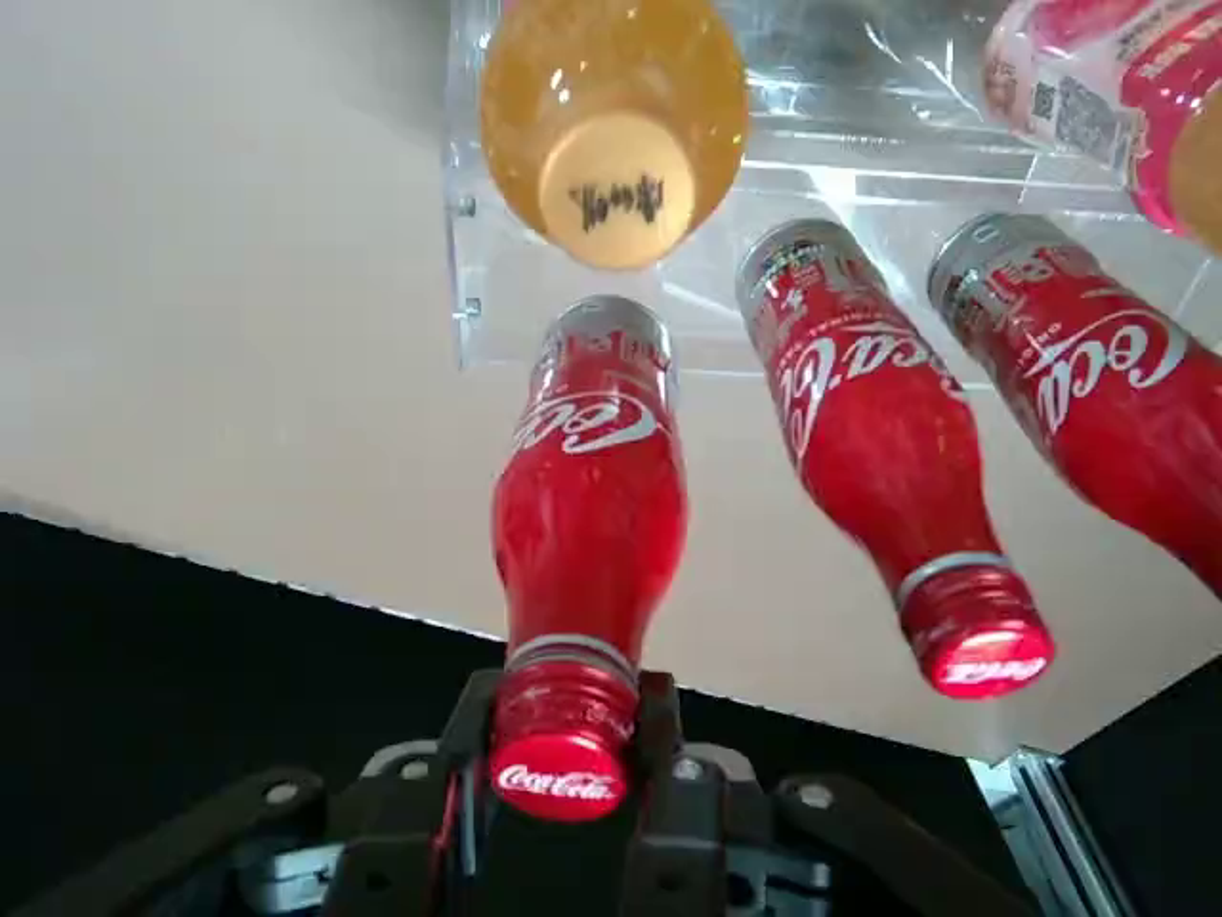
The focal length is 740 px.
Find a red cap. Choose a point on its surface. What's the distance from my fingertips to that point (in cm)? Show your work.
Where the fingertips would meet: at (575, 709), depth ≈ 15.6 cm
Red cap: at (982, 644), depth ≈ 15.3 cm
Ahead = object depth - fingertip depth = 15.3 - 15.6 = -0.3 cm
Right of the fingertips ≈ 8.5 cm
Down from the fingertips ≈ -1.4 cm
Total distance = sqrt(ahead^2 + right^2 + down^2) = sqrt((-0.3)^2 + 8.5^2 + (-1.4)^2) = 8.6 cm
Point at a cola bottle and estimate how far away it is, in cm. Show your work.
Position in the image: (1110, 386)
Edges: (1050, 461), (1165, 318)
Size in pixels = sqrt((1165 - 1050)^2 + (461 - 318)^2) = 184 px
Real size ≈ 5.0 cm
Distance from the camera = focal length * real size / size in pixels = 740 * 5.0 / 184 = 20.1 cm
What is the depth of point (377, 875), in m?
0.079
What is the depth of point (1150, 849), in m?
0.744
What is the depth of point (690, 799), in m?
0.100
